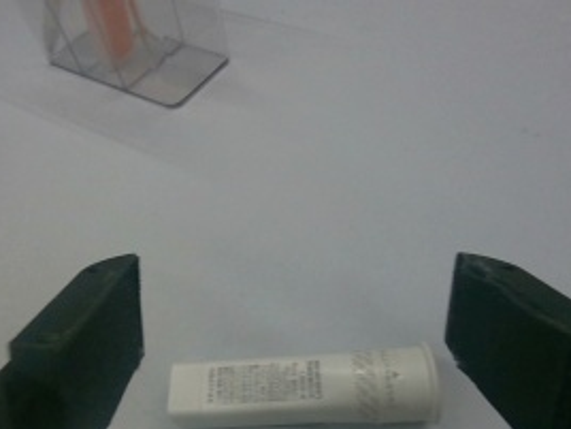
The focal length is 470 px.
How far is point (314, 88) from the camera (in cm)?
27.2
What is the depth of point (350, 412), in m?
0.15
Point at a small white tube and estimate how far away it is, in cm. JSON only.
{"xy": [367, 387], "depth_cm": 14.6}
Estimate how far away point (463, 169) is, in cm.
22.1
